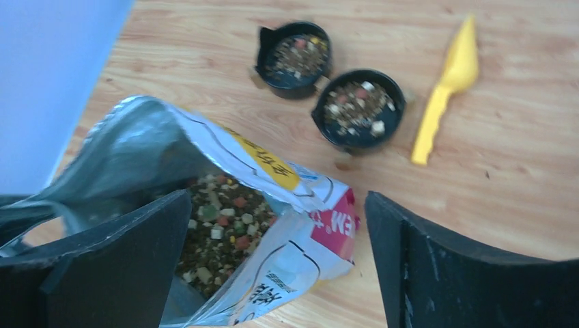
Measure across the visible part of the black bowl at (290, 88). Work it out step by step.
Physical span ≈ 13.3 cm
Edge pixels: (293, 22), (293, 98)
Span in pixels = 98 − 22 = 76 px
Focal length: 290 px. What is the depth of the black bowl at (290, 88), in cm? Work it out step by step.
Distance from the camera = focal length × physical span ÷ span in pixels = 290 × 13.3 ÷ 76 = 50.8 cm
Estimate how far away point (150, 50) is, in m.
0.660
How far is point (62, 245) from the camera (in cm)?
8.3
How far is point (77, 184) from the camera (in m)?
0.232
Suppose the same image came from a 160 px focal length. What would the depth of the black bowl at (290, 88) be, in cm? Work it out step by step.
Distance from the camera = focal length × physical span ÷ span in pixels = 160 × 13.3 ÷ 76 = 28.0 cm
